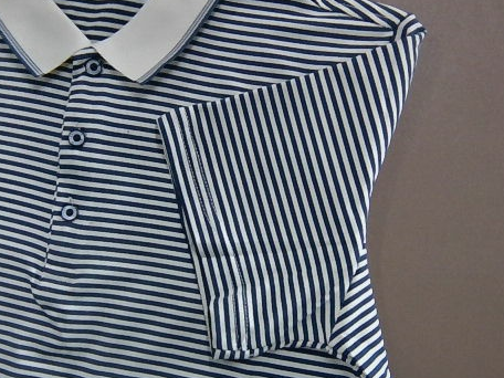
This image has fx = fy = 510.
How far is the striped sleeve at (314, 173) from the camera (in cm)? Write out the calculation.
Actual span ~ 17.2 cm
Opposite edges: (292, 79), (354, 345)
Span in pixels = sqrt((354 - 292)**2 + (345 - 79)**2) = 273 px
Distance from the camera = focal length * actual span / span in pixels = 510 * 17.2 / 273 = 32.1 cm
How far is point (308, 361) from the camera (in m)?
0.32
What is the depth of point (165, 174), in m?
0.34
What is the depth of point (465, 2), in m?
0.33
